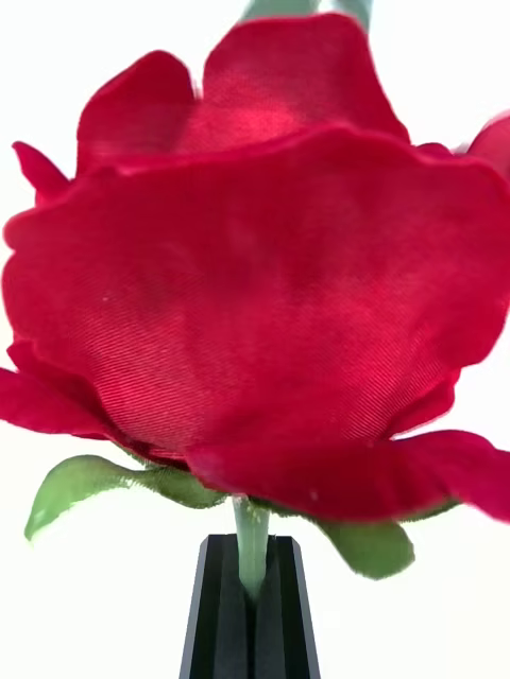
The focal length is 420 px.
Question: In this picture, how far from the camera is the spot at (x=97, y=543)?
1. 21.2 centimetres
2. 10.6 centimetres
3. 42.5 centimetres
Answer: 1.

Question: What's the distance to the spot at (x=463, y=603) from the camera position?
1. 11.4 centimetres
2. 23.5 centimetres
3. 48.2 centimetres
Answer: 2.

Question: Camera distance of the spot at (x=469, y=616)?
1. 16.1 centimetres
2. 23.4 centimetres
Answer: 2.

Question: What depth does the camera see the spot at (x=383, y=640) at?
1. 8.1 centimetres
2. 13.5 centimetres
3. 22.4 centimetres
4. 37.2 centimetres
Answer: 3.

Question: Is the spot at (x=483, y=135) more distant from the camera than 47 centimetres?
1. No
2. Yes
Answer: 1.

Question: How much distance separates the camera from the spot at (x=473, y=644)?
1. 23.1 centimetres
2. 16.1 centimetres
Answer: 1.

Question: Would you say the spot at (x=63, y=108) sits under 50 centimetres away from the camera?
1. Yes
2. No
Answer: 1.

